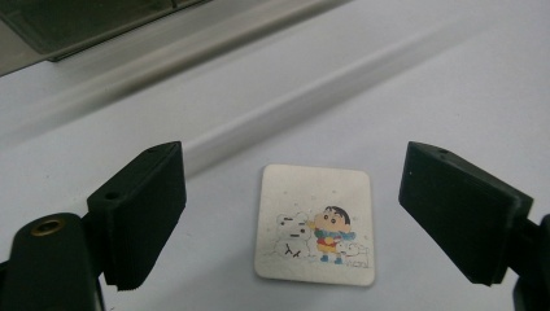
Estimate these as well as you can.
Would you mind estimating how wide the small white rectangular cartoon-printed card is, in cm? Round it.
6 cm
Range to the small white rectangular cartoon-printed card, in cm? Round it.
14 cm
